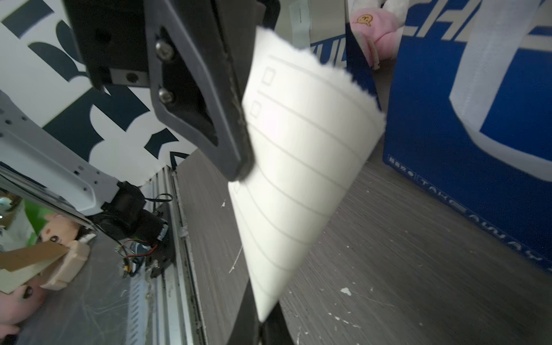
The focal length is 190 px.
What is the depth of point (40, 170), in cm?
29.0
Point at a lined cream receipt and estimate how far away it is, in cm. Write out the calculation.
Pixel: (317, 122)
Opposite edges: (275, 304), (323, 65)
Apparent span = √((323 − 275)² + (304 − 65)²) = 244 px
Physical span ≈ 6.9 cm
Depth = focal length × physical span ÷ apparent span = 190 × 6.9 ÷ 244 = 5.4 cm
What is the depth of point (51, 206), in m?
0.424
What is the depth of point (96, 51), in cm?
8.6
